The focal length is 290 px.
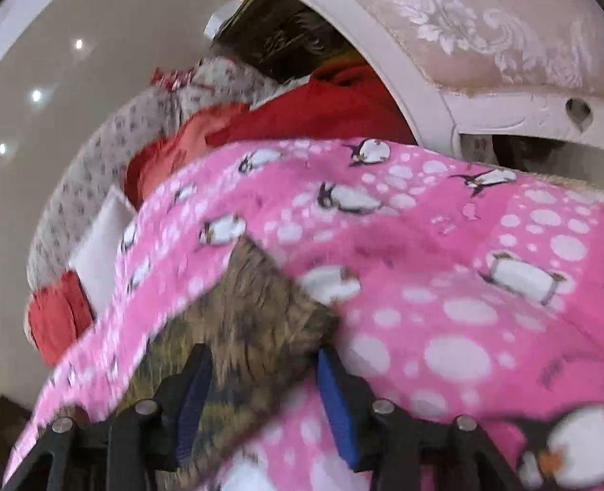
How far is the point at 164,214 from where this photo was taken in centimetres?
33.3

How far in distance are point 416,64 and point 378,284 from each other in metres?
0.185

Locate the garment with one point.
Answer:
(255, 328)

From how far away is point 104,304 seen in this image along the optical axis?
0.644m

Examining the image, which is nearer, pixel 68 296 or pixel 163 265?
pixel 163 265

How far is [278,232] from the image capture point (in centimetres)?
20.0

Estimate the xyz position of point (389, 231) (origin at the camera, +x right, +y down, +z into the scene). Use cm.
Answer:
(5.5, -0.9, 17.7)

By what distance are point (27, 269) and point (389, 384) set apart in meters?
1.215

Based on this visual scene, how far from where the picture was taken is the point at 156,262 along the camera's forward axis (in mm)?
265

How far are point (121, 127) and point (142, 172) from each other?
0.600ft

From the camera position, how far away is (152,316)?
214mm

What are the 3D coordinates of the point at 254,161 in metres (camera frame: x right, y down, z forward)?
(-0.047, -0.089, 0.291)

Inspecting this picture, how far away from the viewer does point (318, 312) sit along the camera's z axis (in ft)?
0.391

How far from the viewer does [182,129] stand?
693 millimetres

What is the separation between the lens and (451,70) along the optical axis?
6.77 inches

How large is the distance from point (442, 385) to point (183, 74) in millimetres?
995

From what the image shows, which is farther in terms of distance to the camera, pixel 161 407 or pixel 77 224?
pixel 77 224

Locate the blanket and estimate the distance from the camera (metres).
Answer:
[463, 309], 0.102 metres

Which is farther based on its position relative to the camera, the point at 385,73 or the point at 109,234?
the point at 109,234
